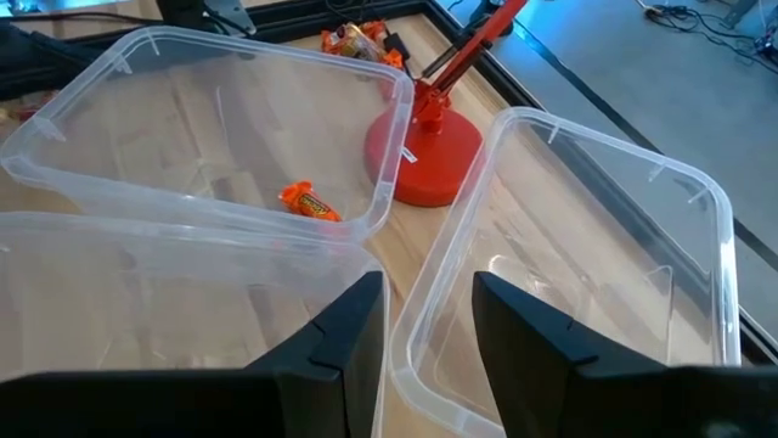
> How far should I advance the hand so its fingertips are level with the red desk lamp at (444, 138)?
Roughly 38.1 cm.
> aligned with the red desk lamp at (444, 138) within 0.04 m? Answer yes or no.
No.
